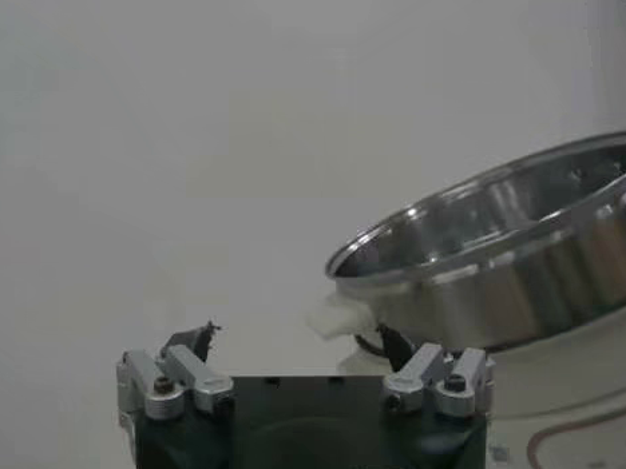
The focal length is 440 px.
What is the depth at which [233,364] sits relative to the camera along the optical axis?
662 mm

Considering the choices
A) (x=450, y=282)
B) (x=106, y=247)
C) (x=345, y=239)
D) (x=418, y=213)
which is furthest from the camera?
(x=345, y=239)

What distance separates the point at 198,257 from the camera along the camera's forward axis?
0.643 metres

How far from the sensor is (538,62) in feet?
2.751

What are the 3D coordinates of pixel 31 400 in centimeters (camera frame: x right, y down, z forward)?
(-39.5, 23.3, 58.1)

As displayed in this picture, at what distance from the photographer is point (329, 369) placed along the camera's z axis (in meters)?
0.710

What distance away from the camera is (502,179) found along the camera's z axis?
0.504 meters

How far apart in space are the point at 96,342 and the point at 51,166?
25.8 cm

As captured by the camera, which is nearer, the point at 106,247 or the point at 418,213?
the point at 418,213

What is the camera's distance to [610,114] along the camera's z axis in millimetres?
890

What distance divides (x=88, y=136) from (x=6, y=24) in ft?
0.597

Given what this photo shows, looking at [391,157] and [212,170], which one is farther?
[391,157]

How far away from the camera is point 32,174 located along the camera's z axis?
573 mm

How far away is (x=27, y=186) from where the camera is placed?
1.876 feet

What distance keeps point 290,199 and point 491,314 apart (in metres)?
0.432

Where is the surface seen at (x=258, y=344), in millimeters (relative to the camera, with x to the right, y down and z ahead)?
(-85, 169, 676)

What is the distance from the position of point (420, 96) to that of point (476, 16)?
190 mm

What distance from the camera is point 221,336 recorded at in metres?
0.656

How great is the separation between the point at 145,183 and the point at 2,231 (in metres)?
0.203

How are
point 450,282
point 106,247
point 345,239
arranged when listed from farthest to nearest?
point 345,239, point 106,247, point 450,282

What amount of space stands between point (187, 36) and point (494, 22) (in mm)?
544

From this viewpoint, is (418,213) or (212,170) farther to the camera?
(212,170)

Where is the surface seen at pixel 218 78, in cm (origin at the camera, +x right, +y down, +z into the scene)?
(-14.2, -23.5, 64.8)
